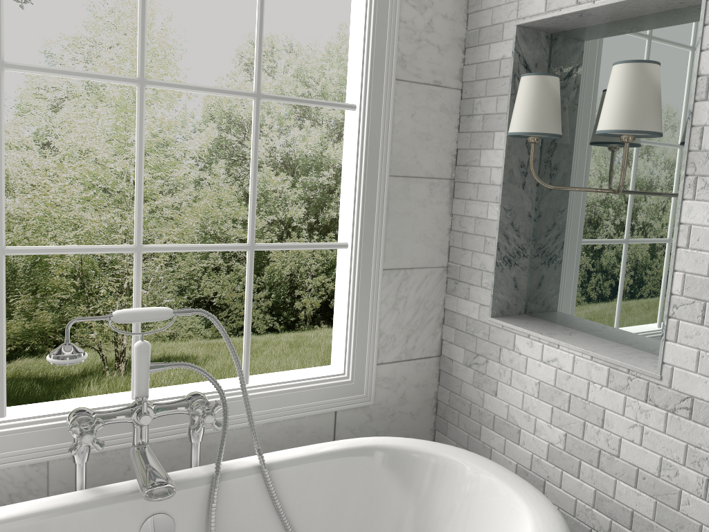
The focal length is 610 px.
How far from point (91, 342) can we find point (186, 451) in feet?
17.2

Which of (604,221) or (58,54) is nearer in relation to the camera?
(604,221)

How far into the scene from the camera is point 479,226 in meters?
2.41

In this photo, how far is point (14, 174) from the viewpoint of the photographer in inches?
243

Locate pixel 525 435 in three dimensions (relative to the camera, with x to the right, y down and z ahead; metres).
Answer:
(0.62, 0.70, 2.21)

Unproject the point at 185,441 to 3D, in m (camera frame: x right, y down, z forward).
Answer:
(-0.57, 0.68, 2.09)

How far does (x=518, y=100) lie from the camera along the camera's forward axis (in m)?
2.08

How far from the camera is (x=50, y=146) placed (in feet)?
20.7

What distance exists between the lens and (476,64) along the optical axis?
7.93ft

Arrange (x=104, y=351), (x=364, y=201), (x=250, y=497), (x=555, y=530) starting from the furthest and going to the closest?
1. (x=104, y=351)
2. (x=364, y=201)
3. (x=250, y=497)
4. (x=555, y=530)

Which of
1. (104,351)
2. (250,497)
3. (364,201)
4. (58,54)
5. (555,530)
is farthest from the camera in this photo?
(104,351)

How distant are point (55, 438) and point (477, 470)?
4.35 ft

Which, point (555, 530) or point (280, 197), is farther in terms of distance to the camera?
point (280, 197)

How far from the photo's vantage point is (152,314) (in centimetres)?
180

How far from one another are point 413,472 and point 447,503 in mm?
146

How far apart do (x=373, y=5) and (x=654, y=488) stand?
182 cm

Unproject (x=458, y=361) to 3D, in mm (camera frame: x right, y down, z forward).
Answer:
(426, 498, 2523)

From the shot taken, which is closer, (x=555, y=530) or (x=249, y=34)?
(x=555, y=530)

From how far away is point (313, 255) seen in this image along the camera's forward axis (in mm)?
8042

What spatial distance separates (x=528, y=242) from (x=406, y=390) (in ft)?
2.58

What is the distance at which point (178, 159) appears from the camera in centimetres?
698

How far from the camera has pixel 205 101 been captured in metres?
7.05

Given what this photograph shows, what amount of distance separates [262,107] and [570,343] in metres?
5.99
